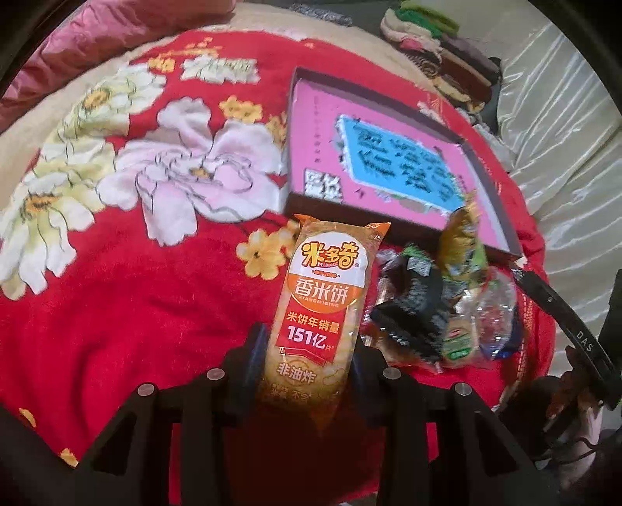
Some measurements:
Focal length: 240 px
Q: What is the distance between the camera and the red flowered blanket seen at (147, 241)?
A: Around 12.3 cm.
Q: For my lab report, what is the width of the orange rice-cracker packet?
A: Around 3.5 cm.
Q: How far is the orange rice-cracker packet from me, looking through this camera?
A: Around 9.6 cm.
Q: From the red flowered blanket seen at (147, 241), how far is the orange rice-cracker packet seen at (318, 315)?
A: Around 11.1 cm.
